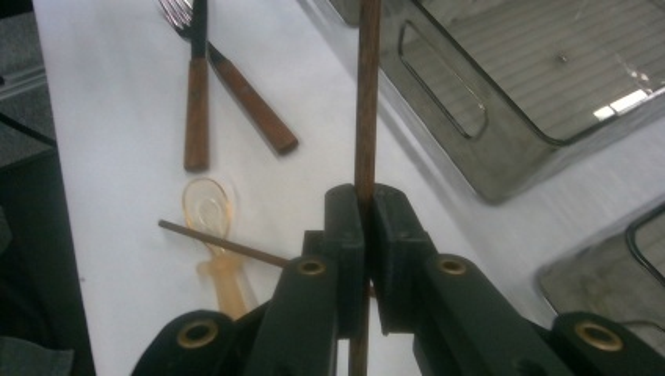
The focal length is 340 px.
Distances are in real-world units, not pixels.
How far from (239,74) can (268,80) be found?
2.3 cm

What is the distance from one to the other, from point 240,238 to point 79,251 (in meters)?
0.102

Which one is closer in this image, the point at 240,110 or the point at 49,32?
the point at 240,110

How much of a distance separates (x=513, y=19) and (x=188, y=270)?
1.044 feet

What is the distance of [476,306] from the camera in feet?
0.191

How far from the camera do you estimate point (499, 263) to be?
20.3 cm

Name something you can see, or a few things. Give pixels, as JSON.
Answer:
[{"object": "chopstick", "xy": [366, 94]}]

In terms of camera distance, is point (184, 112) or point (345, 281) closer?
point (345, 281)

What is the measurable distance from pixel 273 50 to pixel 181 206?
14.8 centimetres

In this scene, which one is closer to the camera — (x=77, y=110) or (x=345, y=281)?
(x=345, y=281)

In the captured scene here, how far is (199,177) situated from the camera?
0.233 meters

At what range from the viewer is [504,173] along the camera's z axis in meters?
0.188

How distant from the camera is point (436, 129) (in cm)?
23.2

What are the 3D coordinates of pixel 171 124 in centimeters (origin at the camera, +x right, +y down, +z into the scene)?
(-11.9, -4.7, 25.3)

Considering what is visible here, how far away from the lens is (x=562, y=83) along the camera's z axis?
257 mm

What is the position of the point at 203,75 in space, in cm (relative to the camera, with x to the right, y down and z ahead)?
(-9.9, -8.6, 26.0)

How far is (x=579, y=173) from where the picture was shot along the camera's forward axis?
0.746 ft

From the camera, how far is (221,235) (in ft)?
0.704
